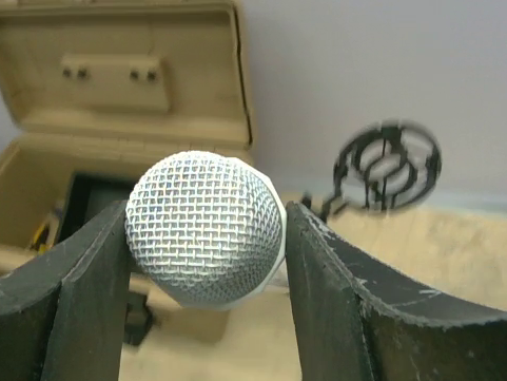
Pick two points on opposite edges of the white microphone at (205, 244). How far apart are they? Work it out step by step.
Actual size ≈ 4.6 cm
Opposite edges: (204, 152), (207, 307)
Size in the image = √((207 − 204)² + (307 − 152)²) = 155 px
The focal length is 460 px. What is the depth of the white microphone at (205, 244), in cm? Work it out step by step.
Depth = focal length × actual size / size in the image = 460 × 4.6 / 155 = 13.7 cm
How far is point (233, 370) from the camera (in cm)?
62.7
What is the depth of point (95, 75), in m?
0.701
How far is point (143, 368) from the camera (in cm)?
65.1
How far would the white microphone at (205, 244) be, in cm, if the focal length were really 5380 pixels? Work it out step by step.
Depth = focal length × actual size / size in the image = 5380 × 4.6 / 155 = 159.7 cm
